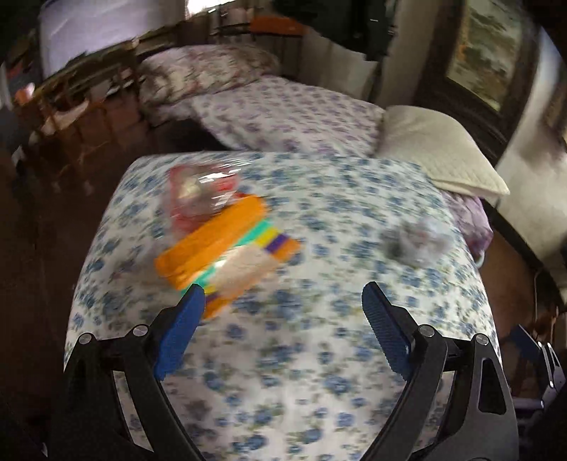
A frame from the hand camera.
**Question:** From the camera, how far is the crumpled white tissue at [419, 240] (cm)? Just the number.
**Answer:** 18.8

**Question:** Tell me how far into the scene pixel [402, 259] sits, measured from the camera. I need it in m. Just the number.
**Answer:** 0.210

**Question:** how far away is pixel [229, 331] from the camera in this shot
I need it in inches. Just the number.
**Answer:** 6.0

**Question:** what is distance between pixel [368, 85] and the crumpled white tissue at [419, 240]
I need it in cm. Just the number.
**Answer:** 121.5

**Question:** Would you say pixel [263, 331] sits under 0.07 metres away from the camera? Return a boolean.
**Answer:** false

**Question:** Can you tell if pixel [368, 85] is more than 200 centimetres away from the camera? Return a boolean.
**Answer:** false

